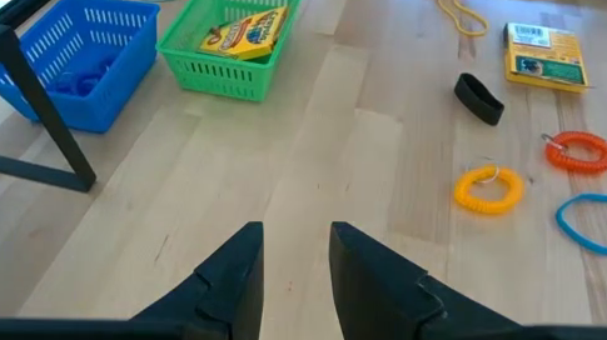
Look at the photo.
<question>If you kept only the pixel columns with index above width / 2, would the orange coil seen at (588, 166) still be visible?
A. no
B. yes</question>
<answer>B. yes</answer>
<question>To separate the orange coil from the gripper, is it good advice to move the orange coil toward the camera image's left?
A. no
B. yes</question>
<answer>A. no</answer>
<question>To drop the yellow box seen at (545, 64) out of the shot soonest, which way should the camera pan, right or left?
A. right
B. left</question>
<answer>B. left</answer>
